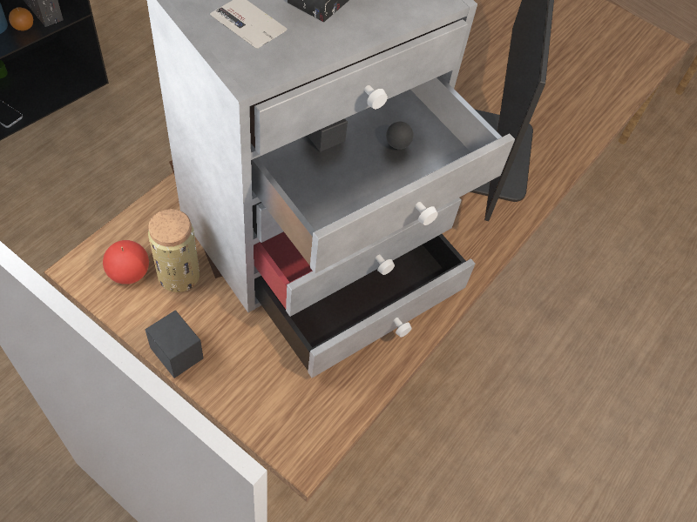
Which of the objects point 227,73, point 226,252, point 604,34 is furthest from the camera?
point 604,34

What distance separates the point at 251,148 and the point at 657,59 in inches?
46.75

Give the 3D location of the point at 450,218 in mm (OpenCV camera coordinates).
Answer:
(168, -70, 1257)

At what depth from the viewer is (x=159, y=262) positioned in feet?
4.038

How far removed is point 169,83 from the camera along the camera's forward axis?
1.079m

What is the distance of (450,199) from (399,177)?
0.264 feet

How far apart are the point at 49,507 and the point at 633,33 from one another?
1792 mm

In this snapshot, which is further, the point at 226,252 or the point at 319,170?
the point at 226,252

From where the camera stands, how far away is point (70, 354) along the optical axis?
0.950 meters

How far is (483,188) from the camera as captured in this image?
1482 millimetres

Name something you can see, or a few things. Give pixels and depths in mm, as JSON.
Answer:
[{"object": "box", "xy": [174, 344], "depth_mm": 1179}, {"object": "ball", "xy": [399, 135], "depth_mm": 1087}, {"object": "card", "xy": [248, 22], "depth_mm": 957}, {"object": "jar", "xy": [173, 250], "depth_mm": 1194}]

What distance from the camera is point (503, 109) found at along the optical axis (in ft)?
4.630

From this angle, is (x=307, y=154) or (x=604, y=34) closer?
(x=307, y=154)

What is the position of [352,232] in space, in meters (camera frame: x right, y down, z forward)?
(0.005, -0.036, 0.964)

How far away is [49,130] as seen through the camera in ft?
8.087

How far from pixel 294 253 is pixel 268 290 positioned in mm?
72

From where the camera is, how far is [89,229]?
2270 millimetres

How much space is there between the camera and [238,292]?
1291 millimetres
